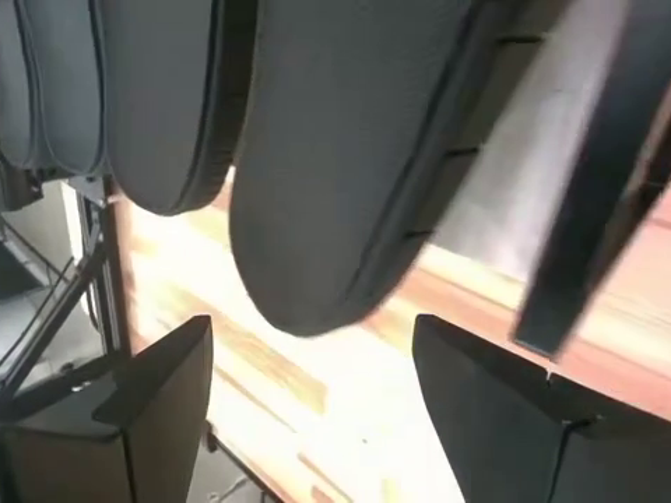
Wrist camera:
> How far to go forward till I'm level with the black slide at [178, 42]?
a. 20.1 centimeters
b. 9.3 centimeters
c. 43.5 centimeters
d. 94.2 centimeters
b
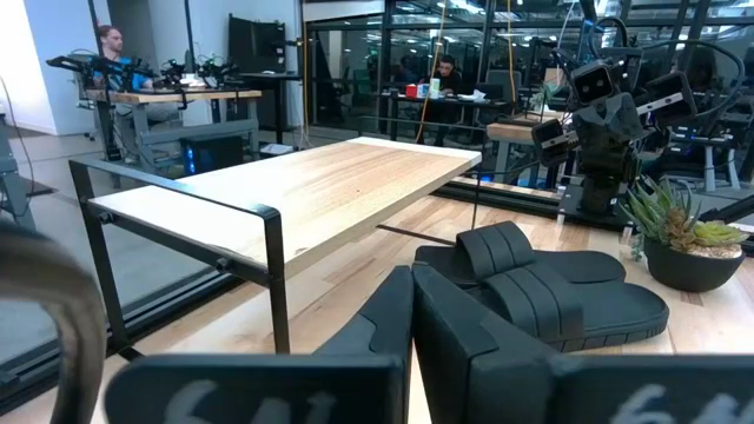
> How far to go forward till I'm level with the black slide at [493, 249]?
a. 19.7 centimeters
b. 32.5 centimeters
b
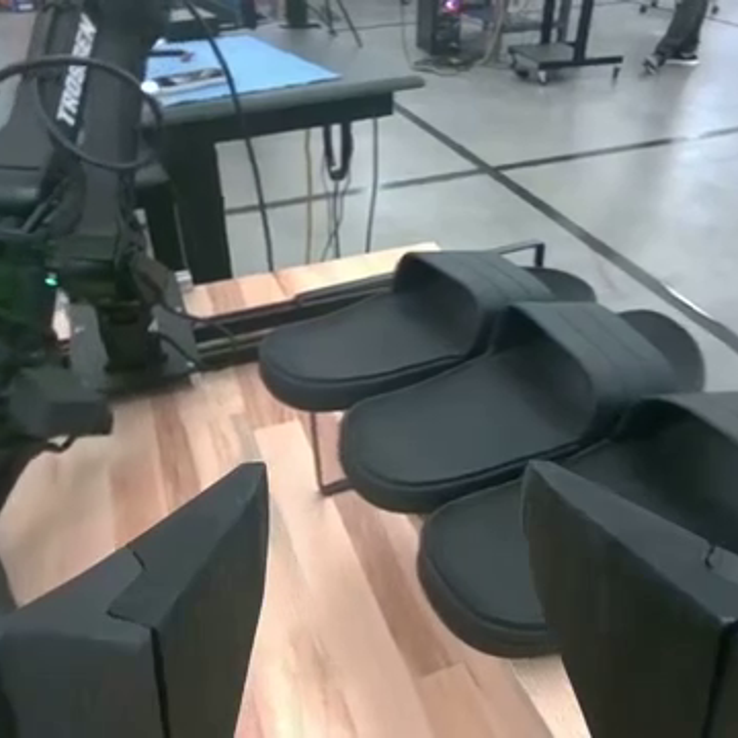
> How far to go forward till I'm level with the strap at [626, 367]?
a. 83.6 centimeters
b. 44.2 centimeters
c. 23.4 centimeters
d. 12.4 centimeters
c
